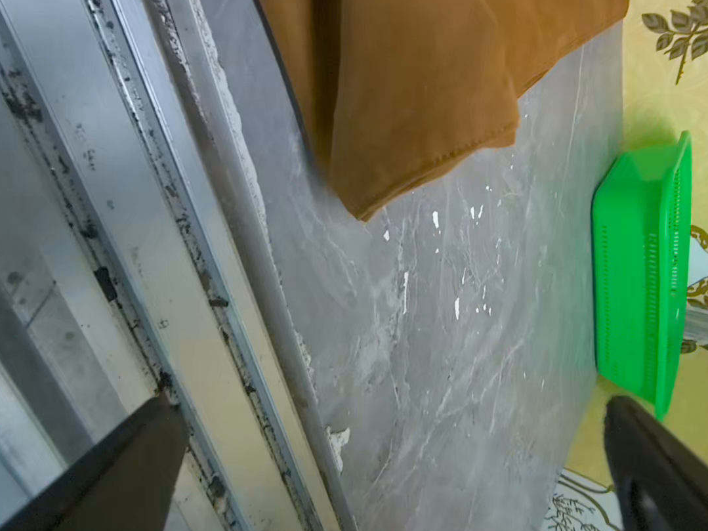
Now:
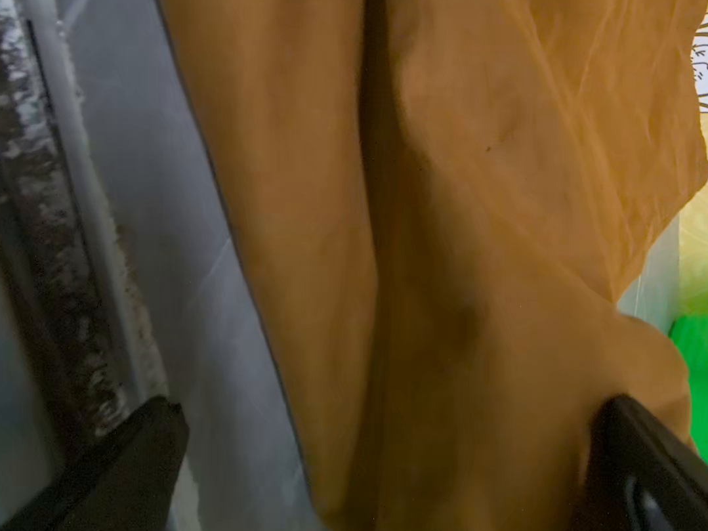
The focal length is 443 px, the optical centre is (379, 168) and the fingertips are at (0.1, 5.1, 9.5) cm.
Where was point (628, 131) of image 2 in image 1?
out of view
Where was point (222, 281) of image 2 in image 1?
out of view
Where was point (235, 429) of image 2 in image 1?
[257, 93]
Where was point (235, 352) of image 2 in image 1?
[251, 44]
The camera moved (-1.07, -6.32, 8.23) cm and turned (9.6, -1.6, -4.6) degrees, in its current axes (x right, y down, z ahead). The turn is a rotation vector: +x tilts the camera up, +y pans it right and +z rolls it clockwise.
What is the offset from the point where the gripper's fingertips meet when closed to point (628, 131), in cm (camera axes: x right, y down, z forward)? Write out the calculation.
In image 1: out of view, so can't triangulate
Estimated depth ≈ 28.2 cm
Right of the camera ≈ 15.9 cm
Down from the camera ≈ -2.2 cm
From the fingertips = (right, down, depth) - fingertips = (15.9, -2.2, 28.2) - (0.1, 5.1, 9.5) = (15.8, -7.3, 18.7) cm
Between the fingers? no
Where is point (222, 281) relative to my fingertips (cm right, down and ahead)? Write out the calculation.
In image 1: out of view, so can't triangulate
Estimated depth ≈ 10.6 cm
Right of the camera ≈ -3.8 cm
Down from the camera ≈ 2.5 cm
From the fingertips = (right, down, depth) - fingertips = (-3.8, 2.5, 10.6) - (0.1, 5.1, 9.5) = (-3.9, -2.6, 1.1) cm
Between the fingers? no
